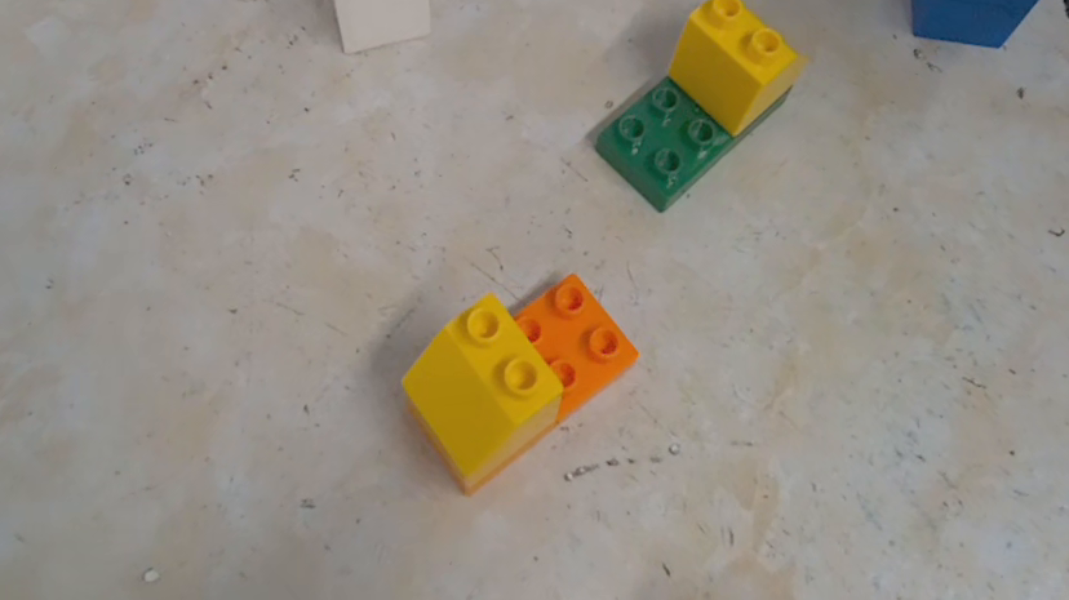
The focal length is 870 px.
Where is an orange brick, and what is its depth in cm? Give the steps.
Position in the image: (567, 323)
Opposite edges: (531, 301), (601, 390)
Apparent span = sqrt((601 - 531)^2 + (390 - 301)^2) = 113 px
True span ≈ 3.1 cm
Distance from the camera = focal length * true span / apparent span = 870 * 3.1 / 113 = 23.9 cm
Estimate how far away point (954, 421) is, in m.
0.26
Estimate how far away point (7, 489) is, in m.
0.24
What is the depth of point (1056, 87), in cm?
30.6
